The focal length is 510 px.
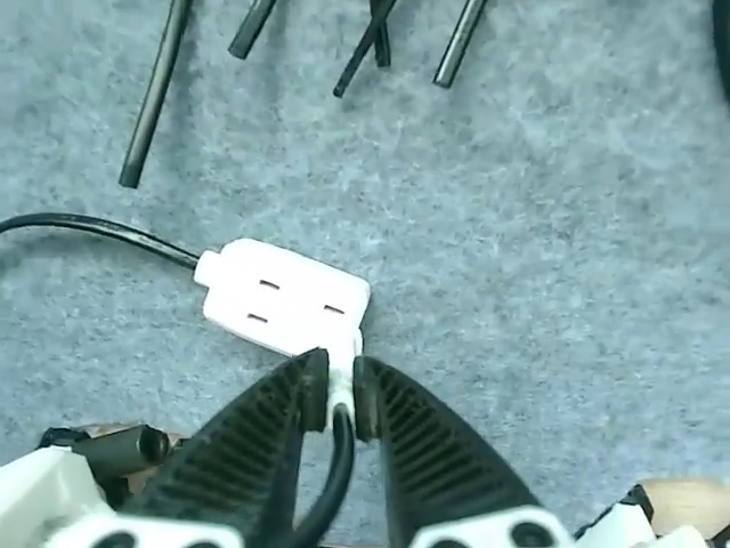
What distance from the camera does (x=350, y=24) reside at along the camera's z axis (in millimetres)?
151

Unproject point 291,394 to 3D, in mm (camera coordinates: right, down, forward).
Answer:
(-18, 26, 111)

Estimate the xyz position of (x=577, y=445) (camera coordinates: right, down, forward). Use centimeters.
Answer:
(7.4, 6.3, 19.0)

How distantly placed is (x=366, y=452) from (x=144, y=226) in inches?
4.60

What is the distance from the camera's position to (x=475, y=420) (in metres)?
0.192

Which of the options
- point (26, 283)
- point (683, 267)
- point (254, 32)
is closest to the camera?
point (254, 32)

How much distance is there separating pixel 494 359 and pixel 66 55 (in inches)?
6.78

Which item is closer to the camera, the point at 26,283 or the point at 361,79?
the point at 361,79

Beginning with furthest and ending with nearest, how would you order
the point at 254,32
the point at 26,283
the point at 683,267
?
the point at 26,283, the point at 683,267, the point at 254,32

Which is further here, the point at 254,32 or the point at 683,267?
the point at 683,267

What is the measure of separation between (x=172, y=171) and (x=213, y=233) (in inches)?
0.94

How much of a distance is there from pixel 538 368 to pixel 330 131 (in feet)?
0.354

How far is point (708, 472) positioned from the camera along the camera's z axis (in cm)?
18.8

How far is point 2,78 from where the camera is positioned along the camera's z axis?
16.6 cm

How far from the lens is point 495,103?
155 mm

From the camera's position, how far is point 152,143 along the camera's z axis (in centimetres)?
16.8

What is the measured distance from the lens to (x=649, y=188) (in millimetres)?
158

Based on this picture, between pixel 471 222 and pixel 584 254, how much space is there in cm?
3.8

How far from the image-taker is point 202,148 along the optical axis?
16.8cm

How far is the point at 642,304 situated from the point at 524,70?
8.5 cm

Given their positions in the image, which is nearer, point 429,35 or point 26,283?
point 429,35

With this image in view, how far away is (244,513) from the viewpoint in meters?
0.080

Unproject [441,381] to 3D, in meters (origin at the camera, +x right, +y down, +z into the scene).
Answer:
(0.024, 0.039, 0.187)
